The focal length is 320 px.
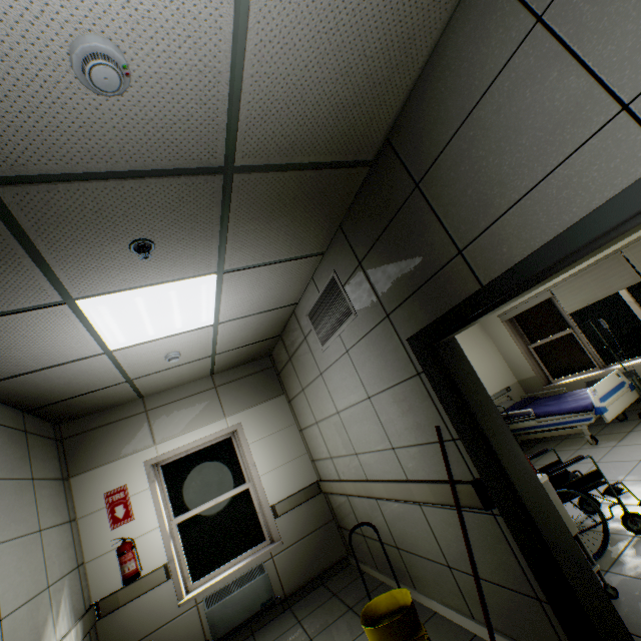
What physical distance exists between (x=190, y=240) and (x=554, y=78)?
198 centimetres

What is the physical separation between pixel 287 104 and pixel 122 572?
500 cm

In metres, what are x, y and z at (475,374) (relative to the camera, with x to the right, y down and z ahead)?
(1.02, 0.35, 2.12)

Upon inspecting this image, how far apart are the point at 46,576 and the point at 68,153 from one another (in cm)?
373

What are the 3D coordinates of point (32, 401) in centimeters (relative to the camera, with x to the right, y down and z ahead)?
(-291, 82, 324)

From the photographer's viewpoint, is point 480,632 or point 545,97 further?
point 480,632

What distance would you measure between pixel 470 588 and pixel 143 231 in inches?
134

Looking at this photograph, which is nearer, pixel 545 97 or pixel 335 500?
pixel 545 97

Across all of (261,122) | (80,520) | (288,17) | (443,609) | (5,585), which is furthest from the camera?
(80,520)

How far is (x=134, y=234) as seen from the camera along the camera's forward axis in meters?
1.85

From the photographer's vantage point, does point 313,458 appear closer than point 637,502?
No

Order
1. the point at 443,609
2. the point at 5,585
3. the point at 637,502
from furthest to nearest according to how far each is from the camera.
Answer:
the point at 637,502
the point at 443,609
the point at 5,585

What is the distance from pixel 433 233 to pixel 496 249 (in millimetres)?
403

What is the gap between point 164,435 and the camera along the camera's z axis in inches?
180

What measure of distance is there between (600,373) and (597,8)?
20.8ft

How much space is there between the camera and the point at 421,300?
83.5 inches

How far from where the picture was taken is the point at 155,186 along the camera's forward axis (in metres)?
1.62

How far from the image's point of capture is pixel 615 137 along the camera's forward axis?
1118 millimetres

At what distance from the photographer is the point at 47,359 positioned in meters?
2.65

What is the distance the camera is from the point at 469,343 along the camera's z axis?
23.5 feet

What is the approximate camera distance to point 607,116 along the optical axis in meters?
1.12

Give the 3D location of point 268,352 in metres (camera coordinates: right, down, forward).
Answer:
(-0.85, 0.52, 5.26)

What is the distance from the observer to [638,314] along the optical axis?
5.14 metres
